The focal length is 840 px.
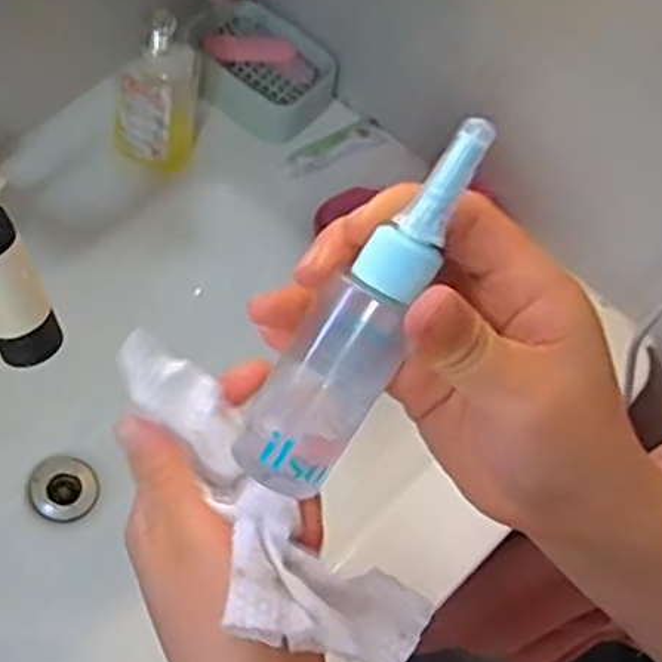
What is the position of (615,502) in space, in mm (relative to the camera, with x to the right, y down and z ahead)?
(93, 59, 296)

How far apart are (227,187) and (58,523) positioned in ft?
1.089

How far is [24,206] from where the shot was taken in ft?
2.236

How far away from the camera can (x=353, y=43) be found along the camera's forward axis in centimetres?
77.8

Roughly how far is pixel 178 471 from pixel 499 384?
11.5 cm

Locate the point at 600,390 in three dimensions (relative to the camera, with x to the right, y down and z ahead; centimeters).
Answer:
(8.3, 2.1, 28.4)

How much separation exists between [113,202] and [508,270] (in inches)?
20.20

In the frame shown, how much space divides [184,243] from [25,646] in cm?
37.8

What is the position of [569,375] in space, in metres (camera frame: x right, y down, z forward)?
(0.072, 0.016, 0.279)

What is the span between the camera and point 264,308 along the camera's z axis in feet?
0.914

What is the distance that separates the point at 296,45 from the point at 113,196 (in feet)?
0.714

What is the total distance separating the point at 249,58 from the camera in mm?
799

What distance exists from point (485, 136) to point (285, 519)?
5.23 inches

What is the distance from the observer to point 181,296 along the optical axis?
0.737 metres

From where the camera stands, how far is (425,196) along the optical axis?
0.266 meters

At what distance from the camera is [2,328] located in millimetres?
404

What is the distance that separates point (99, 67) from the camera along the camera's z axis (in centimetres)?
73.5

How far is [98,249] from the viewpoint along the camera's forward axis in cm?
71.3
